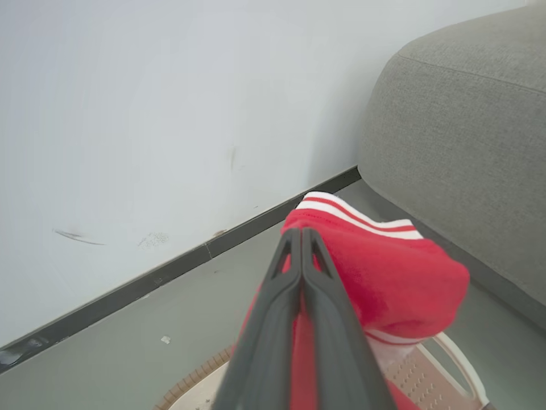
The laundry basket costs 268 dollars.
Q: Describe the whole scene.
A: A dark gripper holds or hovers over a red cloth item with white stripes, above a pale basket on a grey floor. A scuffed white wall with a dark baseboard runs behind it, and a grey upholstered piece of furniture stands on the right.
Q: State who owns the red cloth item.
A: The photo can't tell who owns the red cloth item.
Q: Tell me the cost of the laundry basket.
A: 268 dollars
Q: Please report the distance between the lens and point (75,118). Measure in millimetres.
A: 337
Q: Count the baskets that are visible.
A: There is one basket visible.
